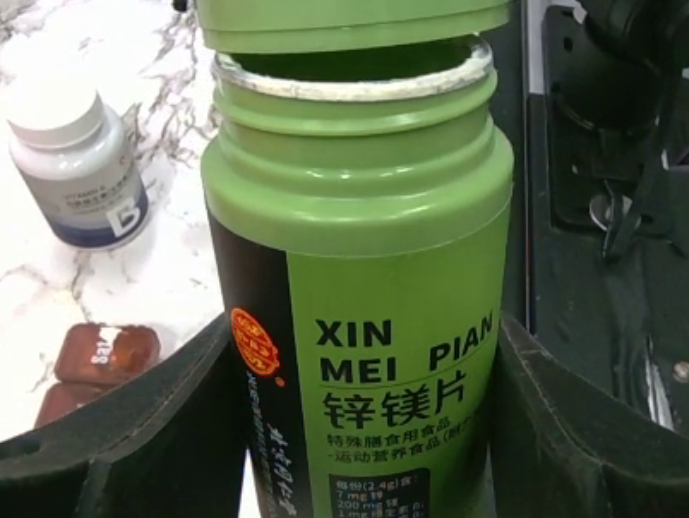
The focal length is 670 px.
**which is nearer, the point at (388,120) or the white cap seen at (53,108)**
the point at (388,120)

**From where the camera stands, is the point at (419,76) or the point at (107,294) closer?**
the point at (419,76)

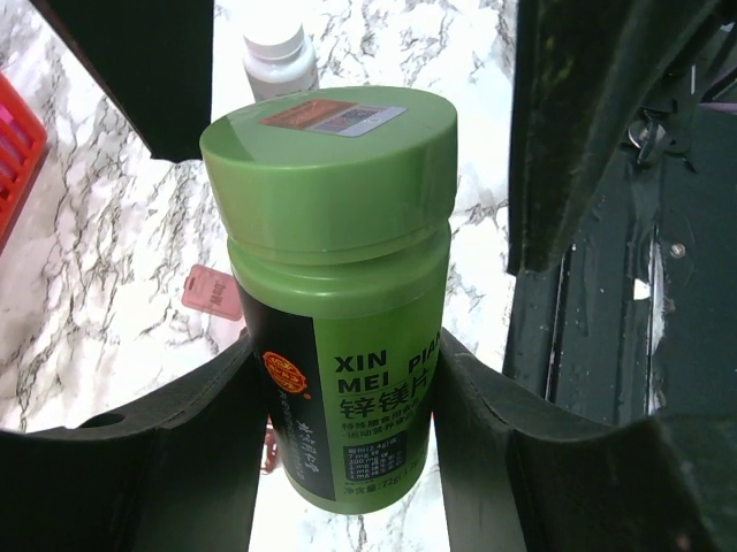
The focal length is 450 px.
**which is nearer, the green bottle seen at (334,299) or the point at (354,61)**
the green bottle seen at (334,299)

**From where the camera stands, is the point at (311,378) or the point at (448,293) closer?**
the point at (311,378)

